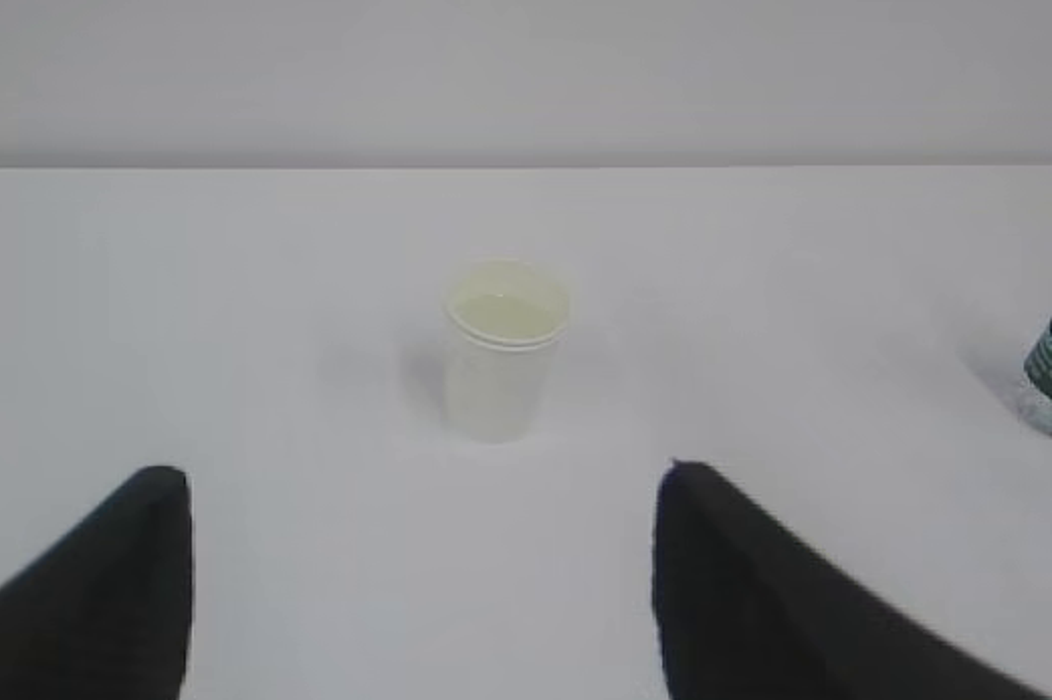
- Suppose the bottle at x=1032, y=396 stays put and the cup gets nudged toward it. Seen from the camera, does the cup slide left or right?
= right
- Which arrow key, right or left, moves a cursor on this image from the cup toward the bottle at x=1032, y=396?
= right
